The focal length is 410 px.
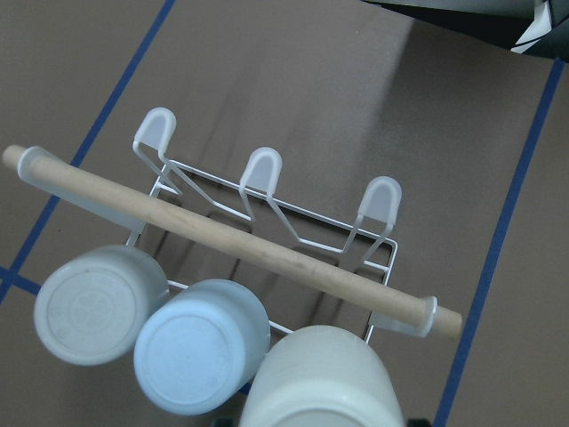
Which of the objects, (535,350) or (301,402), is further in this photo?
(535,350)

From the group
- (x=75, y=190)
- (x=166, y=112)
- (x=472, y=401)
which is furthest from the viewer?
(x=472, y=401)

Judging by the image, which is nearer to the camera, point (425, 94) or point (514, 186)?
point (514, 186)

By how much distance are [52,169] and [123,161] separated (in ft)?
0.63

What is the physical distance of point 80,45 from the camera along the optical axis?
438 millimetres

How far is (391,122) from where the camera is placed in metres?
0.41

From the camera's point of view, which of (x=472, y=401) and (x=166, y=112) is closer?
(x=166, y=112)

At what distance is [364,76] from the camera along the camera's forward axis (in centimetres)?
41.8

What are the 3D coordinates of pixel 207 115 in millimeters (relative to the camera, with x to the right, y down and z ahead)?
(-78, -98, 414)

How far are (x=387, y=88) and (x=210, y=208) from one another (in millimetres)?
213

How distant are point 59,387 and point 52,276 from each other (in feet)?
0.65

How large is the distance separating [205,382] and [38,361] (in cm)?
24.4

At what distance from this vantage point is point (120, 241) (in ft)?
1.27

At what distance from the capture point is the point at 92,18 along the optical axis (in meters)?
0.45

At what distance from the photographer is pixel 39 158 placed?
22.1cm

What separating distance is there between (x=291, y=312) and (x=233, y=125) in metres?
0.19

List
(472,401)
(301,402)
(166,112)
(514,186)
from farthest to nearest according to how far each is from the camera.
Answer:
(514,186), (472,401), (166,112), (301,402)

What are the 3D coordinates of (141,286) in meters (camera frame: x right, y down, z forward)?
(-0.079, 0.041, 0.227)

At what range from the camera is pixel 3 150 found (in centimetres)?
41.3

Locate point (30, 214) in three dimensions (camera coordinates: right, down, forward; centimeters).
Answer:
(-24.6, 0.3, 39.6)

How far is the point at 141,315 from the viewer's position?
22.3 centimetres

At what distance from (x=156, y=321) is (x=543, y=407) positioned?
0.33 metres

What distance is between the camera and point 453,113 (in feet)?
1.33
